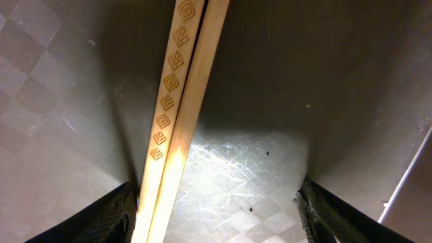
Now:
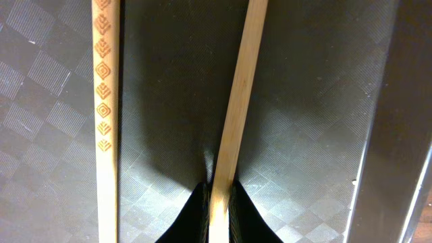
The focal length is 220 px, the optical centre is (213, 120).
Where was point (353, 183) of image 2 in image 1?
[384, 205]
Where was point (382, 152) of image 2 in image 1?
[421, 181]
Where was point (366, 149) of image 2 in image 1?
[405, 176]
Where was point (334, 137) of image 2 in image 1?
[378, 163]
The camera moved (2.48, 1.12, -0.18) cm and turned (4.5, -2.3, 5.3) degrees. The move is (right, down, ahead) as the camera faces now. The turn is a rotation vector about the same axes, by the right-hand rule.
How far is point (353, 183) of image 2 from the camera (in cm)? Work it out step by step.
Match in image 1: (384, 205)
Lens distortion: small
With the camera's turn undone = (384, 205) rotated by (-4.5, 2.3, -5.3) degrees = (413, 211)
Shift in x = 413 - 353 = 60 px
Pixels from centre = 413 - 213 = 200 px
Depth = (focal length · move right - pixels from centre · move ahead) / shift = (220 · 2.48 - 200 · (-0.18)) / 60 = (545.6 - (-36)) / 60 = 581.6 / 60 = 9.7 cm
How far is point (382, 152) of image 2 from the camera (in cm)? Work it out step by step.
Match in image 1: (421, 181)
Lens distortion: small
With the camera's turn undone = (421, 181) rotated by (-4.5, 2.3, -5.3) degrees = (449, 182)
Shift in x = 449 - 382 = 67 px
Pixels from centre = 449 - 213 = 236 px
Depth = (focal length · move right - pixels from centre · move ahead) / shift = (220 · 2.48 - 236 · (-0.18)) / 67 = (545.6 - (-42.48)) / 67 = 588.08 / 67 = 8.8 cm
